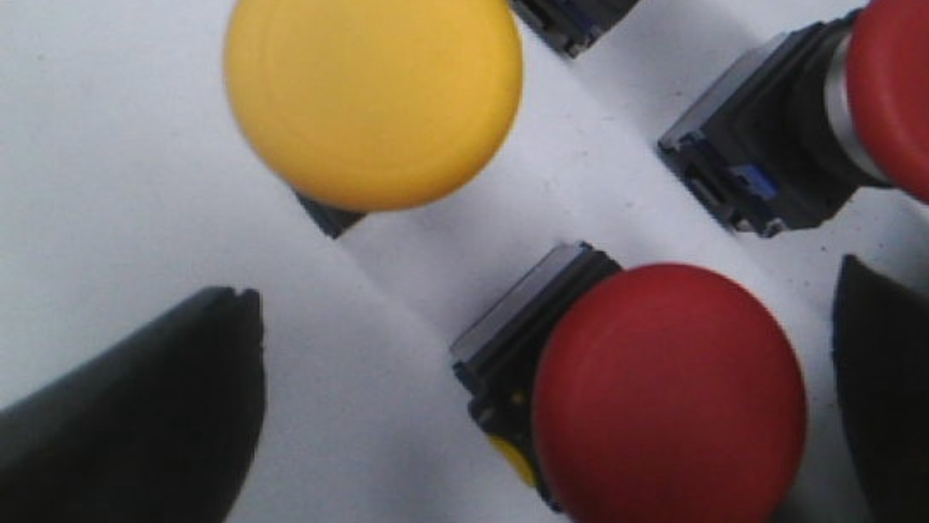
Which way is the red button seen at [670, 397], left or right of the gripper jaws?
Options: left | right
right
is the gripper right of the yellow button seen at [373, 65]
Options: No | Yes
Yes
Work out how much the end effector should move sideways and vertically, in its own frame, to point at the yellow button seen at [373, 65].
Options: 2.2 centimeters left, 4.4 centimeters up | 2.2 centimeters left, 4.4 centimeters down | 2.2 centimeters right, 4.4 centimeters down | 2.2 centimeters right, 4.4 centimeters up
2.2 centimeters left, 4.4 centimeters up
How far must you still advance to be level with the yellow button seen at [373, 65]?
0.7 centimeters
